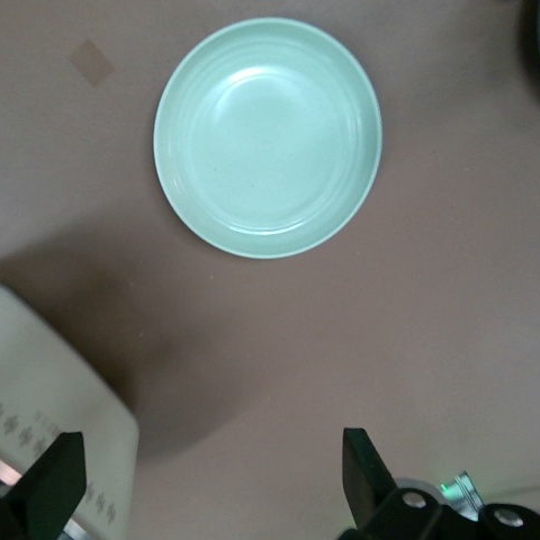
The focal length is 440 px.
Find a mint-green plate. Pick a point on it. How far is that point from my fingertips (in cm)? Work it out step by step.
Where the fingertips would meet: pixel (216, 439), depth ~ 16.4 cm
Mint-green plate: pixel (267, 135), depth ~ 38.9 cm
Forward = object depth - fingertip depth = 38.9 - 16.4 = 22.5 cm
Right of the fingertips ~ 3.1 cm
Down from the fingertips ~ -18.7 cm
Straight-line distance = sqrt(forward**2 + right**2 + down**2) = sqrt(22.5**2 + 3.1**2 + (-18.7)**2) = 29.4 cm
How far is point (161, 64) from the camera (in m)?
0.364
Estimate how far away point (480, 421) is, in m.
0.553
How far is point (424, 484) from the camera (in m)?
0.572
